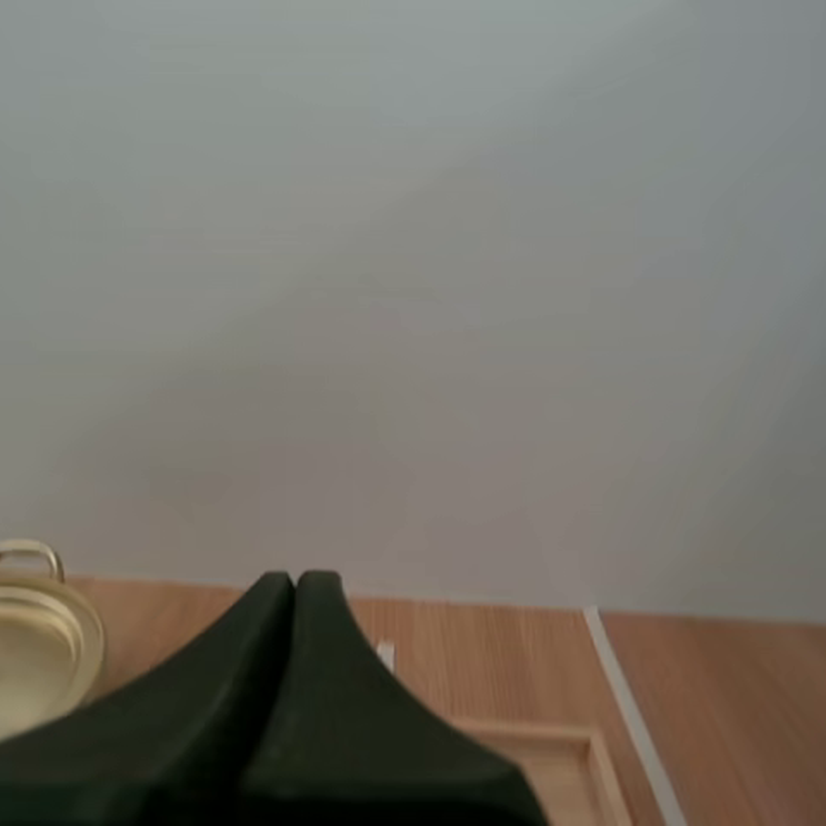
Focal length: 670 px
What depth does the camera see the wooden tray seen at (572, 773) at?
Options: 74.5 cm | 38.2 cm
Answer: 38.2 cm
